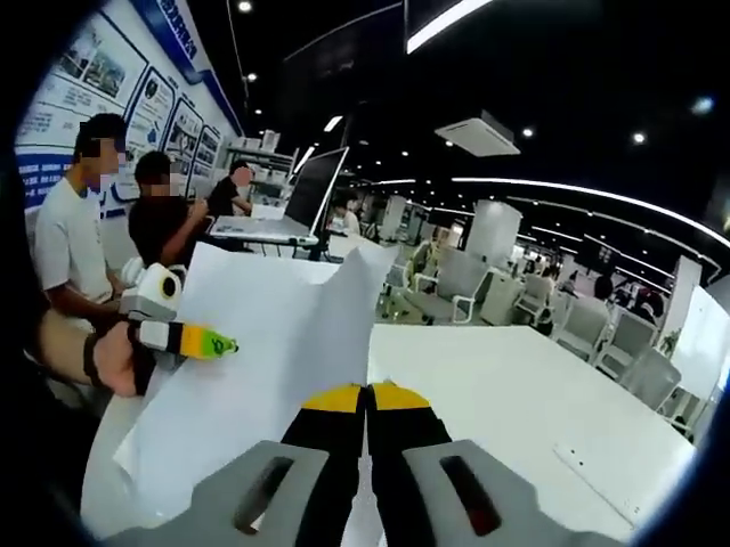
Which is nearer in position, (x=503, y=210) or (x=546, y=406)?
(x=546, y=406)

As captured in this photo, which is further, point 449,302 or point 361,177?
point 361,177

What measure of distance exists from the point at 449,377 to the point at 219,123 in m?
4.359

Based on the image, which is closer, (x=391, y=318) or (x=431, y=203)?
(x=391, y=318)

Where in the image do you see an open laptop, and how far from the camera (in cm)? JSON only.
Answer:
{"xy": [302, 194], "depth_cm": 71.4}

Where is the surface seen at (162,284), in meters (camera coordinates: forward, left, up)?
(0.196, 0.224, -0.009)

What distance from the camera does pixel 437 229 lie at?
4957 millimetres

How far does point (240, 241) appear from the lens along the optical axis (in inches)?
18.78

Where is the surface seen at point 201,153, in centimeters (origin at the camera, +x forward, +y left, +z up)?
(252.7, 236.4, 177.8)

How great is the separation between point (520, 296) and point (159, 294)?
3.683 meters

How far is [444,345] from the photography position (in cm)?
51.9

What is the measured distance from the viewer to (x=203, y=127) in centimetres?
223.1

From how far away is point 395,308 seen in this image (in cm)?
264.8

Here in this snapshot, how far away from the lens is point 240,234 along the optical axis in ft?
1.585

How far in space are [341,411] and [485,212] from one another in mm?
5961

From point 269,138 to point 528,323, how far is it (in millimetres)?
5439

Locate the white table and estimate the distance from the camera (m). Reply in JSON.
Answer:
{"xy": [513, 376], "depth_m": 0.422}

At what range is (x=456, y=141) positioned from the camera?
9.722ft

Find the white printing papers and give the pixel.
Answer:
[268,342]

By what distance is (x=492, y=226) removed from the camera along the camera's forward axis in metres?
5.057
